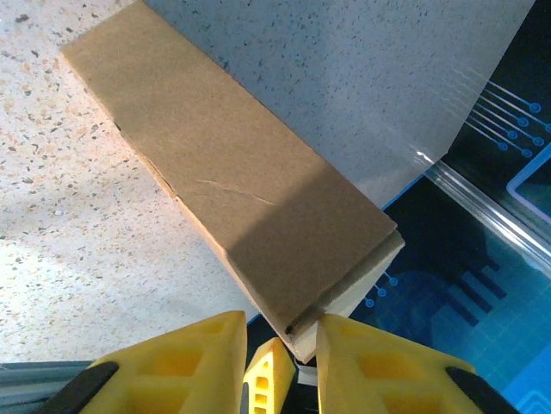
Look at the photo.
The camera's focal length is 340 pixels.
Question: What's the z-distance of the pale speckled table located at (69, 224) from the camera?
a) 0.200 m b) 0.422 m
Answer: a

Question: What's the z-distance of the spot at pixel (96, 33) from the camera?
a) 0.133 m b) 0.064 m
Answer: a

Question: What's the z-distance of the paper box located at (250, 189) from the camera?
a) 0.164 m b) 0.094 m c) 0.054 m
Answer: b

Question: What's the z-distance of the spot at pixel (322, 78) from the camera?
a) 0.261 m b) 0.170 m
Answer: a

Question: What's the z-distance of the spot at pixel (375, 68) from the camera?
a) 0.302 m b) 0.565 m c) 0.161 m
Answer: a

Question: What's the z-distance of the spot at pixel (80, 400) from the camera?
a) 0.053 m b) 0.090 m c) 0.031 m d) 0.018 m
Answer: a

